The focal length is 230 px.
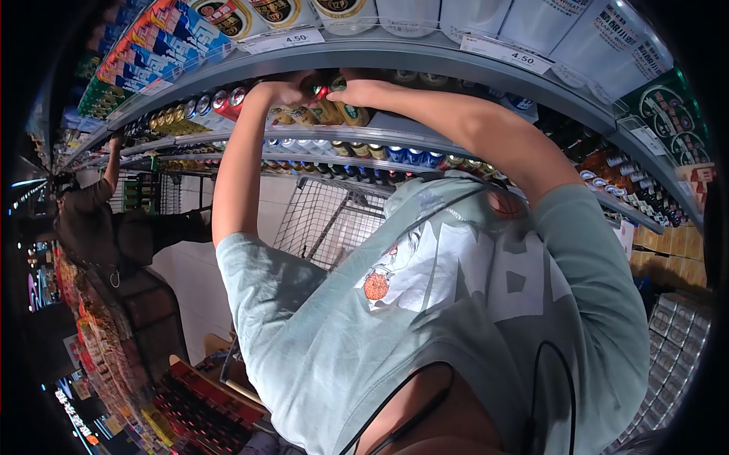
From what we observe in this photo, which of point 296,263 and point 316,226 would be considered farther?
point 316,226

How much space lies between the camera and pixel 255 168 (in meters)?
0.322

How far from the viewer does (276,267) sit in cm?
29.0

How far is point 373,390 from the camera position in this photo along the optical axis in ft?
0.520

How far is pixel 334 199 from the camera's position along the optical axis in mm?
1005

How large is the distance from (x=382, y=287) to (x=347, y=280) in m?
0.066

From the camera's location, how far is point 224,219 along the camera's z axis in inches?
11.62

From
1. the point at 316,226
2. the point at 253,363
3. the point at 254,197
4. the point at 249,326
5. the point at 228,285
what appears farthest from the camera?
the point at 316,226

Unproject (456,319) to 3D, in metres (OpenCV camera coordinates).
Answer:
(0.072, 0.067, 0.168)

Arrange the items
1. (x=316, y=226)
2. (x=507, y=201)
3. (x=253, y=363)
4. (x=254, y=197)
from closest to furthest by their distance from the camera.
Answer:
(x=253, y=363) → (x=507, y=201) → (x=254, y=197) → (x=316, y=226)

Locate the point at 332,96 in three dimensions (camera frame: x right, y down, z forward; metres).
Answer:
(-0.063, -0.260, 0.377)

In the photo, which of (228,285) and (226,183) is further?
(226,183)

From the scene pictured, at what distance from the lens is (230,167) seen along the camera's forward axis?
293 millimetres

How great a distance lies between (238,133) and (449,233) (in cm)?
34.0

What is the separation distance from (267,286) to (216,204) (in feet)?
0.508

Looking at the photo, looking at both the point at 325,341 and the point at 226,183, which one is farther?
the point at 226,183

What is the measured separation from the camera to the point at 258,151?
0.322m

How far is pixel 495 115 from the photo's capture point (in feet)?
0.640

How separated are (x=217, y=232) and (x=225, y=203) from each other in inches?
1.85

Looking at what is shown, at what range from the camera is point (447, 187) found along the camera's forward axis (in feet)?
1.238

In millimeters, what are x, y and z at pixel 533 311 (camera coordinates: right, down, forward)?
(130, 59, 140)

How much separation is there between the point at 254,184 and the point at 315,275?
17.0 centimetres

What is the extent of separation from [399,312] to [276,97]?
0.363 metres
